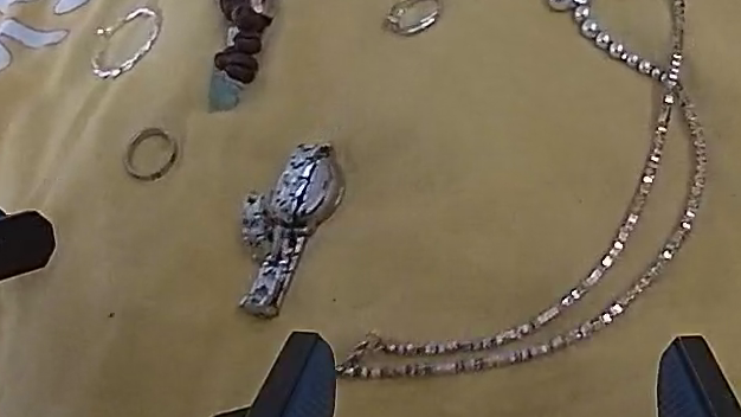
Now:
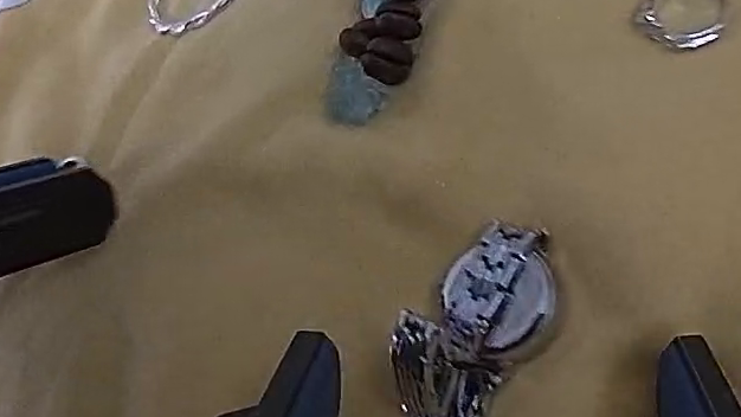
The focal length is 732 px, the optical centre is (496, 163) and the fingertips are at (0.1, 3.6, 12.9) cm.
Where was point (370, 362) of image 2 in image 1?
[233, 236]
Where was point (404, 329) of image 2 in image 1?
[247, 205]
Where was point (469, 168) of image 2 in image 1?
[288, 122]
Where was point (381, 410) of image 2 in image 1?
[239, 261]
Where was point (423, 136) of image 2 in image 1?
[262, 109]
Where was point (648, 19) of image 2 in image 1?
[392, 19]
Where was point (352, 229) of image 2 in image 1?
[224, 167]
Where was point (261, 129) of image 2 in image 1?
[168, 123]
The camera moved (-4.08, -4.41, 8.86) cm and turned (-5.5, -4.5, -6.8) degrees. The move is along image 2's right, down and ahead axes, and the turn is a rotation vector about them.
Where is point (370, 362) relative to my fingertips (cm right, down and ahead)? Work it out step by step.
In image 1: (233, 236)
Lens distortion: small
Without the rotation = (233, 236) rotated by (5.5, 4.5, 6.8) degrees = (294, 137)
Parallax in y = 137 − 362 = -225 px
Pixels from centre = 137 − 163 = -26 px
Depth = (focal length × move down − pixels from centre × move ahead) ÷ parallax = (732 × (-4.41) − (-26) × 8.86) ÷ (-225) = (-3228.12 − (-230.36)) ÷ (-225) = -2997.76 ÷ (-225) = 13.3 cm
Right of the camera = (x − centre x) × depth ÷ focal length = (370 − 496) × 13.3 ÷ 732 = -2.3 cm
Down from the camera = (y − centre y) × depth ÷ focal length = (362 − 163) × 13.3 ÷ 732 = 3.6 cm
From the fingertips = (right, down, depth) − fingertips = (-2.3, 3.6, 13.3) − (0.1, 3.6, 12.9) = (-2.4, 0.0, 0.4) cm
Between the fingers? maybe
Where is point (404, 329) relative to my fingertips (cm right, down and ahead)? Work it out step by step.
In image 1: (247, 205)
Lens distortion: small
Without the rotation = (247, 205) rotated by (5.5, 4.5, 6.8) degrees = (310, 109)
Parallax in y = 109 − 329 = -220 px
Pixels from centre = 109 − 163 = -54 px
Depth = (focal length × move down − pixels from centre × move ahead) ÷ parallax = (732 × (-4.41) − (-54) × 8.86) ÷ (-220) = (-3228.12 − (-478.44)) ÷ (-220) = -2749.68 ÷ (-220) = 12.5 cm
Right of the camera = (x − centre x) × depth ÷ focal length = (404 − 496) × 12.5 ÷ 732 = -1.6 cm
Down from the camera = (y − centre y) × depth ÷ focal length = (329 − 163) × 12.5 ÷ 732 = 2.8 cm
From the fingertips = (right, down, depth) − fingertips = (-1.6, 2.8, 12.5) − (0.1, 3.6, 12.9) = (-1.7, -0.8, -0.4) cm
Between the fingers? yes
